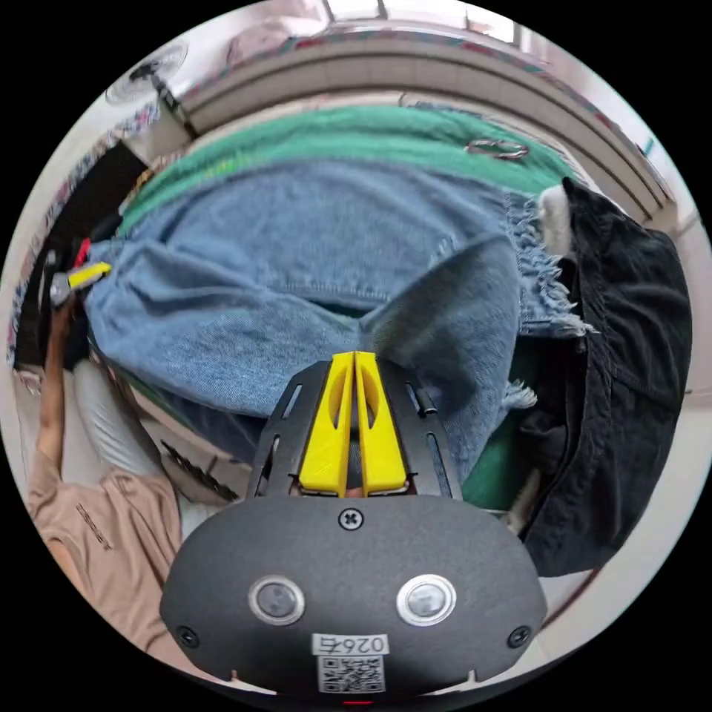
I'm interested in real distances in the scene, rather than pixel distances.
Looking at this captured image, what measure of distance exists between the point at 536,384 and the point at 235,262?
1.235 feet

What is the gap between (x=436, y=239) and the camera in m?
0.202

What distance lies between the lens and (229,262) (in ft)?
0.734

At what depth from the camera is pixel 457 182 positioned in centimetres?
21.6

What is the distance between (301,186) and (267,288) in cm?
17.9

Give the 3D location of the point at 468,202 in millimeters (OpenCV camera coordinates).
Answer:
(145, -207, 207)

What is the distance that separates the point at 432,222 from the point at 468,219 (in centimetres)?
4.9

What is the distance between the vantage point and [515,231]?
0.611ft

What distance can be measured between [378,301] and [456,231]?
13.9cm

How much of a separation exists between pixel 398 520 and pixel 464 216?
11.63 inches

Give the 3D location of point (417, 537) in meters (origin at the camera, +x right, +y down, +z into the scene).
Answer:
(0.015, 0.044, 0.039)

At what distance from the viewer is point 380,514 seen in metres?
0.045

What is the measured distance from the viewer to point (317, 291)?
0.667 ft

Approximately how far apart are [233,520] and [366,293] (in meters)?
0.193

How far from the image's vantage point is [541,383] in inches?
6.53

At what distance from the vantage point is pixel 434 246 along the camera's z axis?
20.1 centimetres

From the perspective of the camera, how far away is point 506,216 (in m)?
0.192

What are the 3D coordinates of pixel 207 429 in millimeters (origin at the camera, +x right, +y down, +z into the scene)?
(-169, 77, 190)
